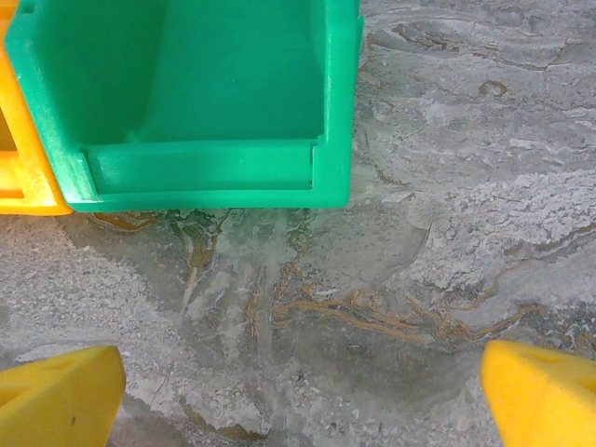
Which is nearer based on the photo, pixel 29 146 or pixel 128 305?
pixel 29 146

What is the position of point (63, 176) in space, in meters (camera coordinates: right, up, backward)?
(-0.097, 0.020, -0.148)

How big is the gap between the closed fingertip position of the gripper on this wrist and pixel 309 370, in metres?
0.07

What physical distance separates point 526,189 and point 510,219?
0.061 feet

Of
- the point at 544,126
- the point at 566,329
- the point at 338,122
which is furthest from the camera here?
the point at 544,126

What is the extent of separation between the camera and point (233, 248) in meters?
0.18

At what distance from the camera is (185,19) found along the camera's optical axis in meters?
0.23

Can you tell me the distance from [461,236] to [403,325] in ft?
0.17

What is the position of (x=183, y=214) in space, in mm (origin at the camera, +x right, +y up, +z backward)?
(-59, 5, -185)

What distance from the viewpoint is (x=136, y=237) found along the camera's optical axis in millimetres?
182

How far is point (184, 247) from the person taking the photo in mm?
179

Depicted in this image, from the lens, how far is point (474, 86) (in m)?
0.20

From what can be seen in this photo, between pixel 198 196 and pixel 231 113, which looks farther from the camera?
pixel 231 113

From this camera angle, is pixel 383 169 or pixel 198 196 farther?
pixel 383 169

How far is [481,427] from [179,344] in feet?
0.43

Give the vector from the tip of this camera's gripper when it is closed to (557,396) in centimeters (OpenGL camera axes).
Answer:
(4.8, 0.3, 2.5)

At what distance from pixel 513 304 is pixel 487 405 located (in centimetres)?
4.4

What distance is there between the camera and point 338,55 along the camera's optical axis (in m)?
0.12

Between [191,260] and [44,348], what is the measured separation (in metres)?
0.08

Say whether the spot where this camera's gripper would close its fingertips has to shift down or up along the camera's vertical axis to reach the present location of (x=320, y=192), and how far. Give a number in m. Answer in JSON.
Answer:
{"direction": "up", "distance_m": 0.048}

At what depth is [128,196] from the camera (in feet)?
0.50

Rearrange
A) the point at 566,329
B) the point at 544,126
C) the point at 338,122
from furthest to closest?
the point at 544,126, the point at 566,329, the point at 338,122

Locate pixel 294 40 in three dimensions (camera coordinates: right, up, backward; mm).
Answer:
(-3, 111, -219)

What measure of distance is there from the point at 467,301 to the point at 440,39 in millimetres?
154

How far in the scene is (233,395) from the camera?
0.15 metres

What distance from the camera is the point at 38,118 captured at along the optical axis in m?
0.14

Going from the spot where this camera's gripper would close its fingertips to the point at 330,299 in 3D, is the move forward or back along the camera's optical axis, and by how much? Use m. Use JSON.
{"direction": "forward", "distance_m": 0.071}
